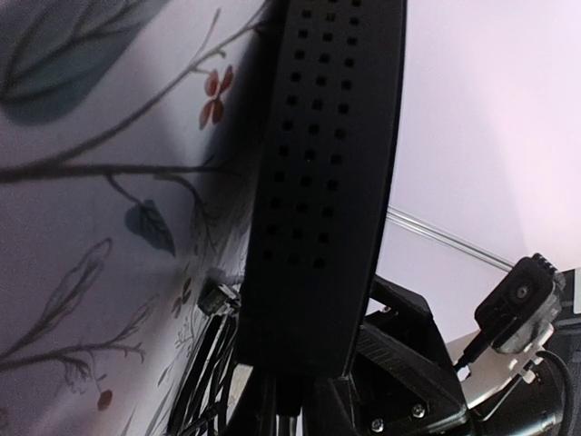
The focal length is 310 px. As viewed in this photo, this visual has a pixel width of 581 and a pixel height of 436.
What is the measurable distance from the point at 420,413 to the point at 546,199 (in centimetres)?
67.0

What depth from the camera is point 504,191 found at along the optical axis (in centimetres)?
57.9

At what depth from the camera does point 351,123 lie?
0.058 meters

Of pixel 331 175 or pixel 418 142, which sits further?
pixel 418 142

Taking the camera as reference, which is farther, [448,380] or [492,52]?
[492,52]

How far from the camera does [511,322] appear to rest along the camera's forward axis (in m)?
0.137

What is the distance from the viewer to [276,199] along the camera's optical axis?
0.062 meters

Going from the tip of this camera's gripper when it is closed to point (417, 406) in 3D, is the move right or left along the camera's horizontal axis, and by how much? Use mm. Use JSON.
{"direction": "right", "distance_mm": 62}

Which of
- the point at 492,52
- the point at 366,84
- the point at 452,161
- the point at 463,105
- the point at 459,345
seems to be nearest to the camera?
the point at 366,84

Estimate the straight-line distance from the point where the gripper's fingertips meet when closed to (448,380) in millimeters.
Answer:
85

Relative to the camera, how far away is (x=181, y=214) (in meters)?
0.068

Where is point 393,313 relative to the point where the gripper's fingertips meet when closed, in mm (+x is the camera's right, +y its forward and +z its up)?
(60, 69, -5)

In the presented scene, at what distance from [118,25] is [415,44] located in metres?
0.491

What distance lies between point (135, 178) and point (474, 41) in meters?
0.486

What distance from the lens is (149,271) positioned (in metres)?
0.061

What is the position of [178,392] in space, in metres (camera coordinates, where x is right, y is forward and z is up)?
(-0.062, 0.149, -0.102)

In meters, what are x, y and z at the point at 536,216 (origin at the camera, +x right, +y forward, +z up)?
(0.606, 0.587, -0.006)

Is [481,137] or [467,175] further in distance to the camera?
[467,175]

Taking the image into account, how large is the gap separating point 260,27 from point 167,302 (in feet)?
0.249

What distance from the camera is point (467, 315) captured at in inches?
31.45

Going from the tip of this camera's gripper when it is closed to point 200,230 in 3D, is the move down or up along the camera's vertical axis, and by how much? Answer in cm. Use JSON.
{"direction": "up", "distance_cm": 4.7}

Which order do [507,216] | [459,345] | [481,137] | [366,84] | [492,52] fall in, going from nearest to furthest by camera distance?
[366,84] → [459,345] → [492,52] → [481,137] → [507,216]

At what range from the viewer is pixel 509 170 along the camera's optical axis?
0.521m

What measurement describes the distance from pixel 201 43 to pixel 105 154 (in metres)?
0.024

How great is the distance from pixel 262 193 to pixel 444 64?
0.482 meters

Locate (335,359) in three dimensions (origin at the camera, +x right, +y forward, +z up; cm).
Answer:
(1.1, 6.6, -3.3)

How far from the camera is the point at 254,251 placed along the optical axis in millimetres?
63
